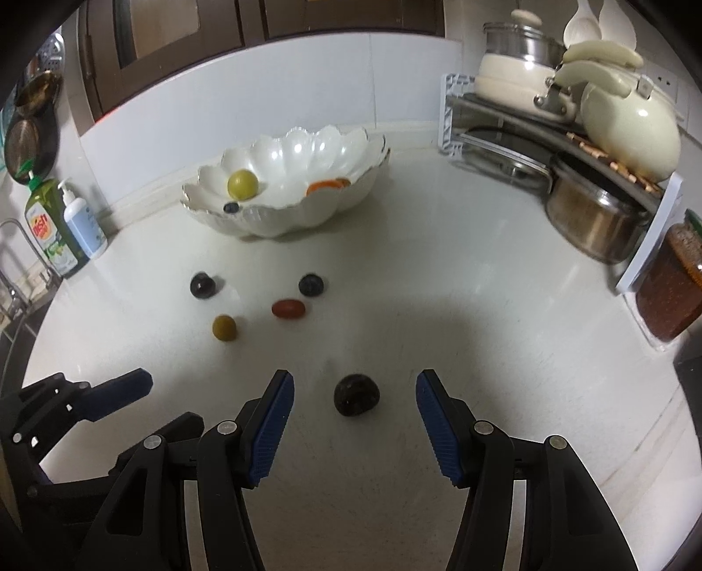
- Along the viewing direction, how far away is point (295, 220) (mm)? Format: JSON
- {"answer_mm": 256}
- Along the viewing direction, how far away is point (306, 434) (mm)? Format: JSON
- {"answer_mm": 164}
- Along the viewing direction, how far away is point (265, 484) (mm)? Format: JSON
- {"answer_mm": 141}
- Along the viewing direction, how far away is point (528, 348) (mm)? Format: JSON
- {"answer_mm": 189}
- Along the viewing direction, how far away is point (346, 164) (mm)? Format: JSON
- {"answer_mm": 373}
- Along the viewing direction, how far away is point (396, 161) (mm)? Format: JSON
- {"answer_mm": 431}
